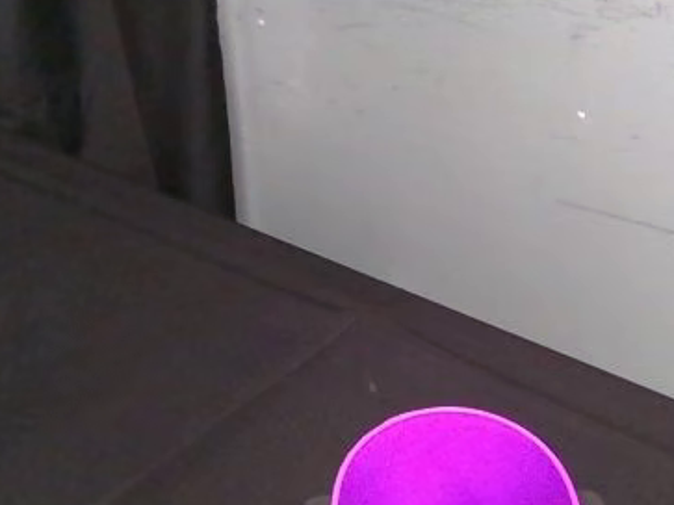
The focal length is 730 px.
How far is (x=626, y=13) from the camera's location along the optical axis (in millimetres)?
598

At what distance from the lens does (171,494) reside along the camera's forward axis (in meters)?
0.332

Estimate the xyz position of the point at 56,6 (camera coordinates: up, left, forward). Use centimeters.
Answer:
(26.1, 29.7, 82.6)

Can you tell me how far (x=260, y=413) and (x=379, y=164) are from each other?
50.2cm

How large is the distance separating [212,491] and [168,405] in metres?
0.068

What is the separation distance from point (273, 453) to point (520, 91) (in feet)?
1.528

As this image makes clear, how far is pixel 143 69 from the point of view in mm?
884

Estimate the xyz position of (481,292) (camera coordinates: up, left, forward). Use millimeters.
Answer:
(-45, -163, 810)

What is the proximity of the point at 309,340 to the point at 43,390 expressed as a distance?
145mm

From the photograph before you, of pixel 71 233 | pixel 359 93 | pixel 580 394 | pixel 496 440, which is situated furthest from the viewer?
pixel 359 93

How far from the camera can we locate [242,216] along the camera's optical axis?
1038 millimetres

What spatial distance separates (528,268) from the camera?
755 mm

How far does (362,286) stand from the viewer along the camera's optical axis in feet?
1.587

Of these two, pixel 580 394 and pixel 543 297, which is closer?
pixel 580 394

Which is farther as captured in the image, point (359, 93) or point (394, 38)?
point (359, 93)

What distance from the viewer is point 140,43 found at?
2.857ft

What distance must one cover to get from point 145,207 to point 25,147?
0.193 metres

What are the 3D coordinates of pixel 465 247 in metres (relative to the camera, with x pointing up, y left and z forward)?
(0.005, -0.142, 0.801)

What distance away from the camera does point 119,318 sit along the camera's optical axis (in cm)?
46.1

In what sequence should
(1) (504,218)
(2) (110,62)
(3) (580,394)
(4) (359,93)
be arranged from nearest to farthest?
(3) (580,394), (1) (504,218), (4) (359,93), (2) (110,62)

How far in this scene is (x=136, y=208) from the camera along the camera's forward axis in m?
0.598

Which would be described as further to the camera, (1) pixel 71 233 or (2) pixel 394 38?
(2) pixel 394 38

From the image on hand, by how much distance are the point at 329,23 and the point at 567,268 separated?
0.366 meters
